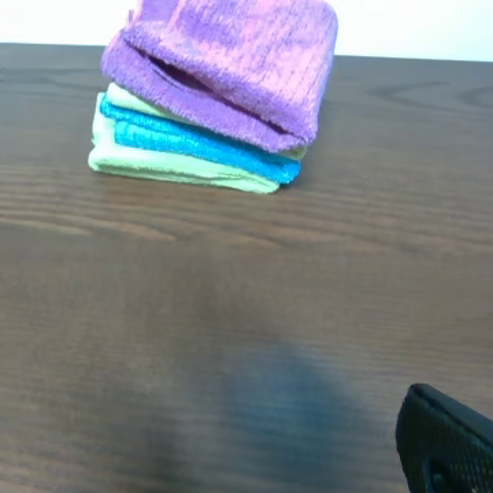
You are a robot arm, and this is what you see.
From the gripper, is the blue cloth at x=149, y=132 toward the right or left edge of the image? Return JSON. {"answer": "left"}
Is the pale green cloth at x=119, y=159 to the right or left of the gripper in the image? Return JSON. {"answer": "left"}
